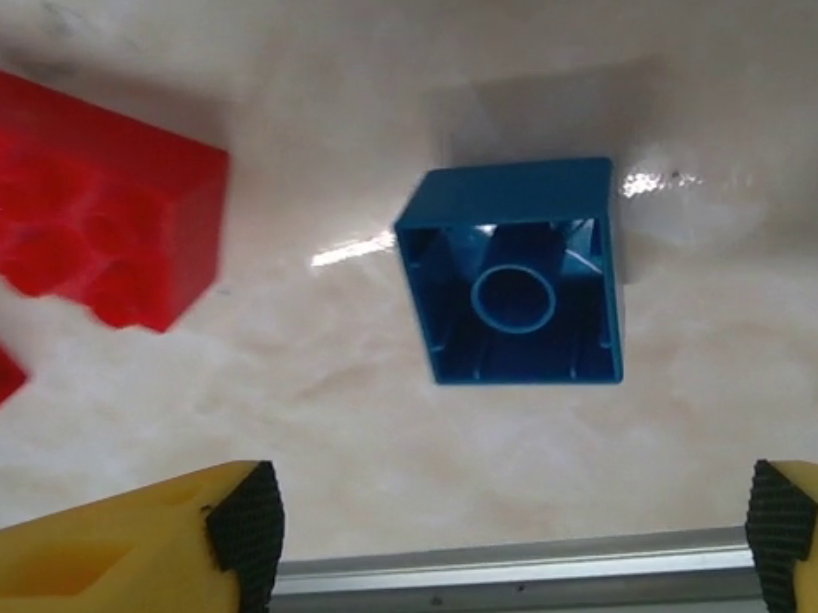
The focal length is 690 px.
Input: Working left-to-right across the frame, which of the red lego at <92, 207> and the blue brick at <506, 245> gets handled last, the blue brick at <506, 245> or the red lego at <92, 207>?
Output: the blue brick
Input: If this photo were mirrored horizontally, would the blue brick at <506, 245> appear to the left or right of the red lego at <92, 207>?
Output: left
